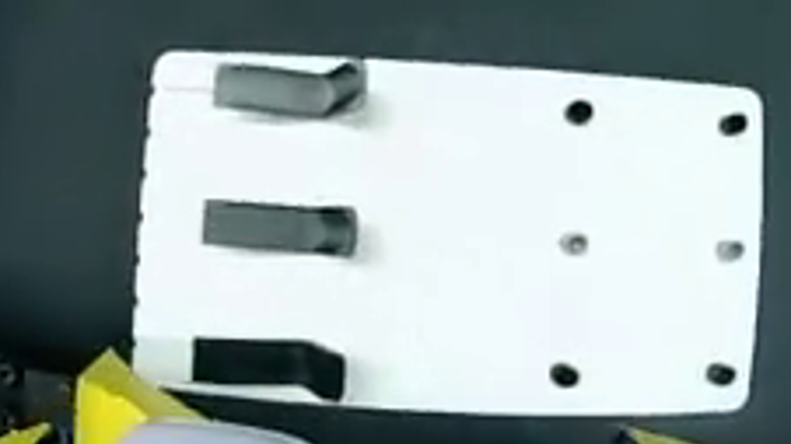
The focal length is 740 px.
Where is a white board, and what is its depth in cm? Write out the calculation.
Location: (554, 260)
Edges: (438, 411), (462, 66)
Span in pixels = √((462 − 438)² + (411 − 66)²) = 346 px
Actual span ≈ 16.0 cm
Distance = focal length × actual span / span in pixels = 740 × 16.0 / 346 = 34.2 cm
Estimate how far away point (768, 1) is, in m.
0.336
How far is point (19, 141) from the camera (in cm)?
35.8
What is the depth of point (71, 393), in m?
0.153
